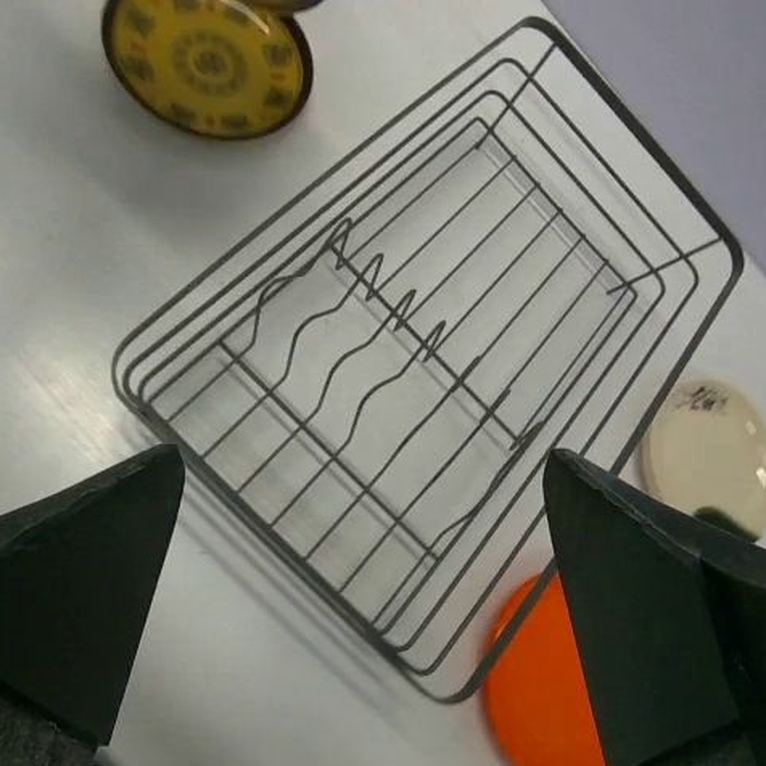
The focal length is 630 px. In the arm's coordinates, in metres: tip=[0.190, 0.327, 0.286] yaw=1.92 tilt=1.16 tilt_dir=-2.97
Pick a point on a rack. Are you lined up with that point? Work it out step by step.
Rack: pixel (493, 288)
Spot straight below the gripper: (212, 515)
Offset right in the image ≈ 0.209 m
Offset up in the image ≈ 0.187 m
Image right, in the arm's axes = (cos(yaw), sin(yaw)) = (cos(1.92), sin(1.92)) = (-0.342, 0.940)
Image up, in the arm's axes = (-sin(yaw), cos(yaw)) = (-0.940, -0.342)
Move = offset right × image right + offset up × image up = 0.209 × (-0.342, 0.940) + 0.187 × (-0.940, -0.342) = (-0.247, 0.133) m
Target = tip + move = (0.190, 0.327) + (-0.247, 0.133) = (-0.057, 0.460) m
Distance to move = √((-0.247)² + 0.133²) = 0.281 m
Lined up (within 0.02 m)? 0.281 ≥ 0.02, so no
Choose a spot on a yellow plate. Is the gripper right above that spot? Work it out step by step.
Yellow plate: pixel (221, 68)
Spot straight below the gripper: (212, 515)
Offset right in the image ≈ -0.020 m
Offset up in the image ≈ 0.324 m
Image right, in the arm's axes = (cos(yaw), sin(yaw)) = (cos(1.92), sin(1.92)) = (-0.342, 0.940)
Image up, in the arm's axes = (-sin(yaw), cos(yaw)) = (-0.940, -0.342)
Move = offset right × image right + offset up × image up = -0.020 × (-0.342, 0.940) + 0.324 × (-0.940, -0.342) = (-0.298, -0.130) m
Target = tip + move = (0.190, 0.327) + (-0.298, -0.130) = (-0.108, 0.197) m
Distance to move = √((-0.298)² + (-0.130)²) = 0.325 m
Lined up (within 0.02 m)? 0.325 ≥ 0.02, so no
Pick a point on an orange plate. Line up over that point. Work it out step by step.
Orange plate: pixel (536, 695)
Spot straight below the gripper: (212, 515)
Offset right in the image ≈ 0.232 m
Offset up in the image ≈ -0.121 m
Image right, in the arm's axes = (cos(yaw), sin(yaw)) = (cos(1.92), sin(1.92)) = (-0.342, 0.940)
Image up, in the arm's axes = (-sin(yaw), cos(yaw)) = (-0.940, -0.342)
Move = offset right × image right + offset up × image up = 0.232 × (-0.342, 0.940) + (-0.121) × (-0.940, -0.342) = (0.034, 0.259) m
Target = tip + move = (0.190, 0.327) + (0.034, 0.259) = (0.224, 0.586) m
Distance to move = √(0.034² + 0.259²) = 0.261 m
Lined up already (within 0.02 m)? 0.261 ≥ 0.02, so no
